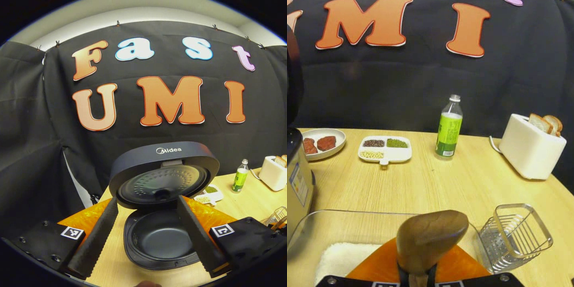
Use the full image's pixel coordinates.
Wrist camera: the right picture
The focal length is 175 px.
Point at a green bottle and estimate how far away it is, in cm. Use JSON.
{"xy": [448, 126], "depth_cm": 45.6}
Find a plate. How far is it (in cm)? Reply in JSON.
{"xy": [338, 145], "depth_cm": 49.5}
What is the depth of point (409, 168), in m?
0.46
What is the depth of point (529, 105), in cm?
65.7
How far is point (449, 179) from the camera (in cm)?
42.1
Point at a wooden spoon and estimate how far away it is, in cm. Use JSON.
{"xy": [432, 237], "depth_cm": 7.9}
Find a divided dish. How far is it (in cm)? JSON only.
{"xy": [384, 149], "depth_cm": 51.5}
